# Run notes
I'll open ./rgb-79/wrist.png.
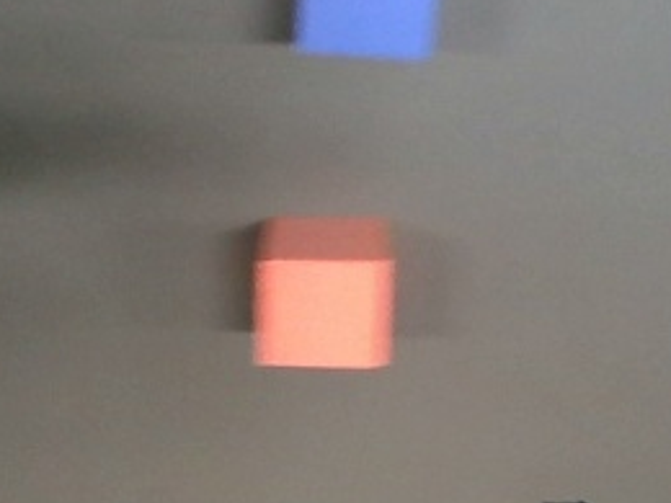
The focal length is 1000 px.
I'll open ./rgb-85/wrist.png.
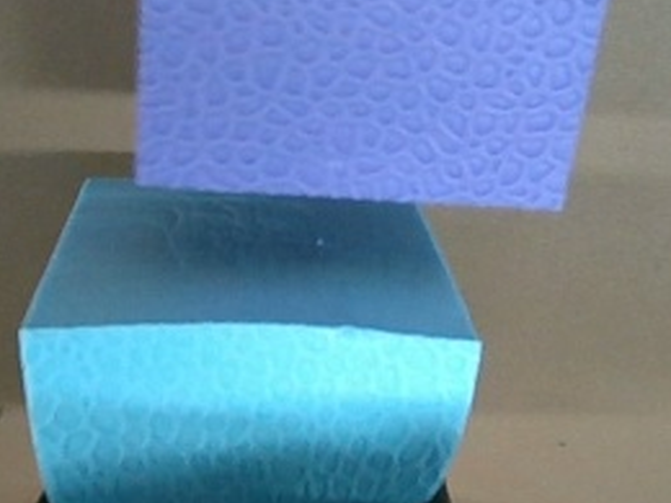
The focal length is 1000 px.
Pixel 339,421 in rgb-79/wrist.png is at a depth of 61 cm.
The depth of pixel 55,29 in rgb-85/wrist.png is 18 cm.
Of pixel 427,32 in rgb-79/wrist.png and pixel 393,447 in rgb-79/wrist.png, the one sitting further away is pixel 393,447 in rgb-79/wrist.png.
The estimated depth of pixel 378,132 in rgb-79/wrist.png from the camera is 54 cm.
